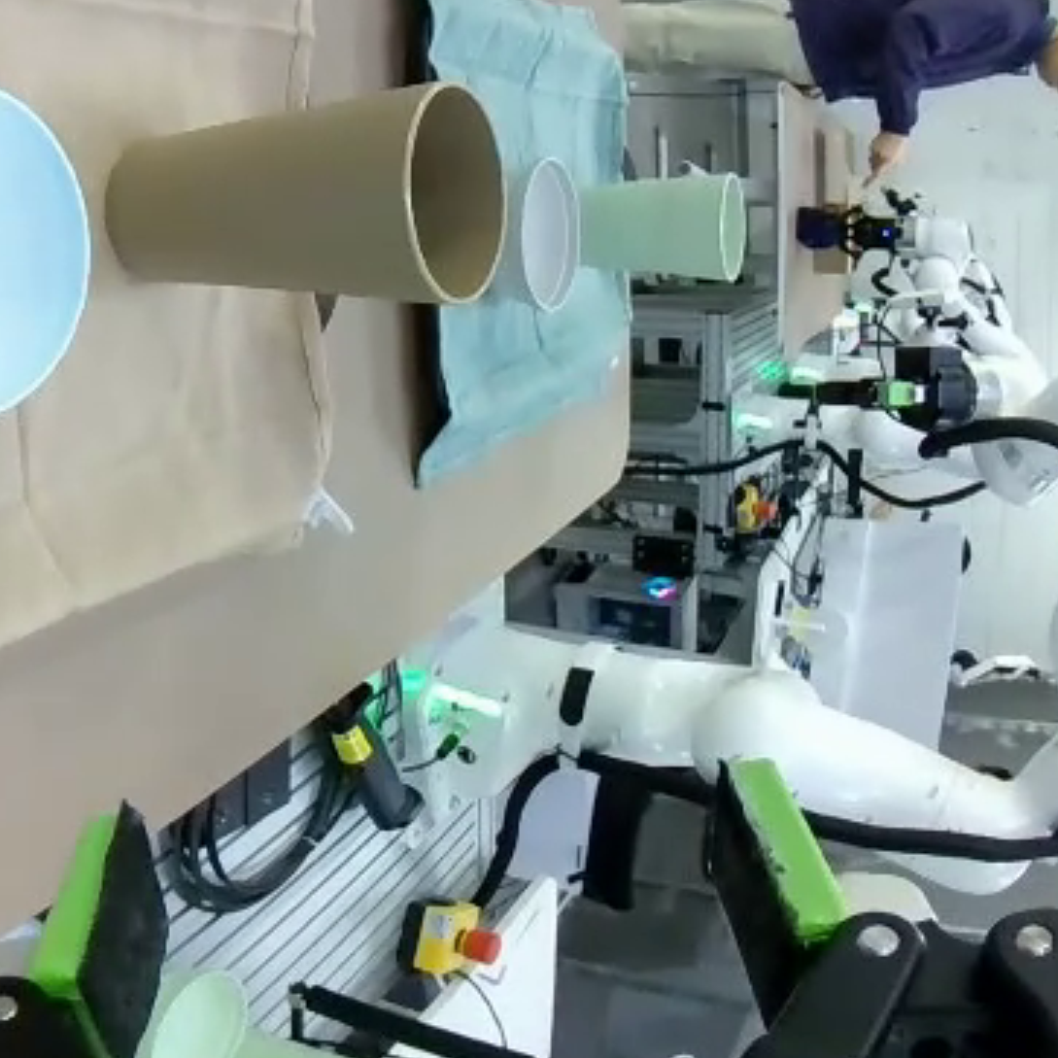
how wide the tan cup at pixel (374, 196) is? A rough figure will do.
69 millimeters wide.
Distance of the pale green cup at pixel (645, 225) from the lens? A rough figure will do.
Approximately 820 millimeters.
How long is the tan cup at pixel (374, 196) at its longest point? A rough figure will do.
Probably 172 millimeters.
